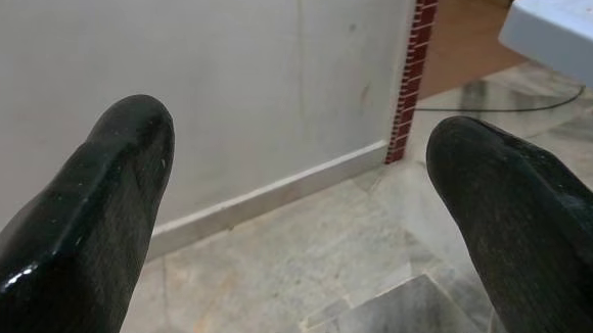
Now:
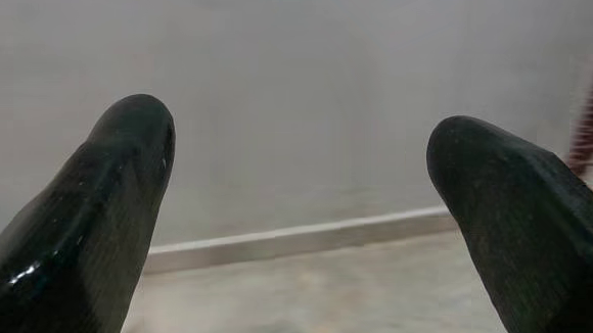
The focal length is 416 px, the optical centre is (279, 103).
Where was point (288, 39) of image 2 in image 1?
[109, 26]
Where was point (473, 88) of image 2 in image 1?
[311, 53]
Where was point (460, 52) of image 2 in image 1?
[293, 20]
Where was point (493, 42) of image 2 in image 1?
[321, 7]
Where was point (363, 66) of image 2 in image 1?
[199, 46]
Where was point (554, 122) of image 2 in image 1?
[384, 74]
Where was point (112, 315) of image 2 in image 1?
on the gripper
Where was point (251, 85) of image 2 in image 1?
[74, 83]
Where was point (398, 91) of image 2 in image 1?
[240, 67]
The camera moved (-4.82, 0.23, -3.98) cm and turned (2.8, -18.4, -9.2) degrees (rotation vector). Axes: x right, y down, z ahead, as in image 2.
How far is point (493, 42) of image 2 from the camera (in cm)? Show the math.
Same point in image 1: (321, 7)
Lens distortion: small
With the camera's turn undone = (321, 7) rotated by (-2.8, 18.4, 9.2) degrees = (479, 40)
Disparity in x = 479 - 493 = -14 px
Pixels from centre = 479 - 279 = 200 px
Depth = (focal length × move right - pixels from centre × move ahead) / disparity = (416 × (-4.82) - 200 × (-3.98)) / (-14) = (-2005.12 - (-796)) / (-14) = -1209.12 / (-14) = 86.4 cm
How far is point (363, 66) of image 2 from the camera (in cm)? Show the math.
Same point in image 1: (199, 46)
Lens distortion: small
With the camera's turn undone = (199, 46) rotated by (-2.8, 18.4, 9.2) degrees = (342, 66)
Disparity in x = 342 - 363 = -21 px
Pixels from centre = 342 - 279 = 63 px
Depth = (focal length × move right - pixels from centre × move ahead) / disparity = (416 × (-4.82) - 63 × (-3.98)) / (-21) = (-2005.12 - (-250.74)) / (-21) = -1754.38 / (-21) = 83.5 cm
